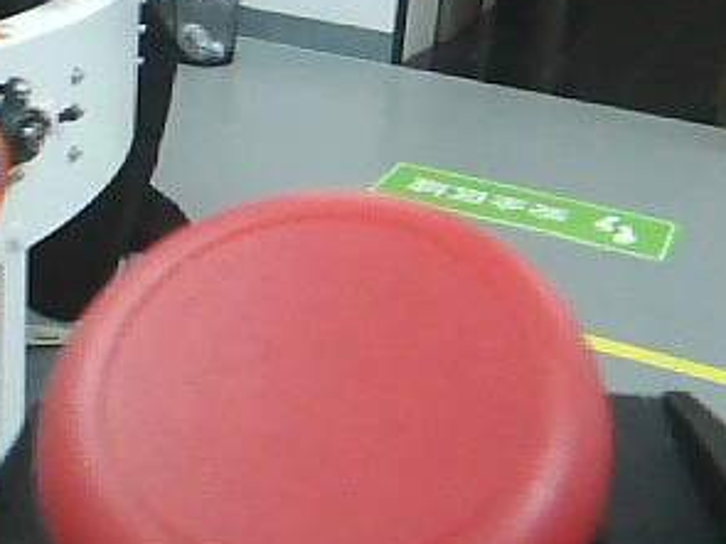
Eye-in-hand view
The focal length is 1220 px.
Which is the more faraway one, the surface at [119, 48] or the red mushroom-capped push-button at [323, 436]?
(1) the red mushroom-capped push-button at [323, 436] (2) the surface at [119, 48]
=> 2
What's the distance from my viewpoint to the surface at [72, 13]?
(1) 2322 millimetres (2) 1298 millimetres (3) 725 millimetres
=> 2
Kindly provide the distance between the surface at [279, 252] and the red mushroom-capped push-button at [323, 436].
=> 16 millimetres
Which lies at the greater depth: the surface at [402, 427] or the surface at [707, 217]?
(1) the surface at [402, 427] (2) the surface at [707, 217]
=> 2
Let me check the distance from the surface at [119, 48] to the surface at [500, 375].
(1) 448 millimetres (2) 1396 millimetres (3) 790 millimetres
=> 2
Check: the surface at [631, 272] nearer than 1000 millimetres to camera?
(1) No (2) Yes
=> 1
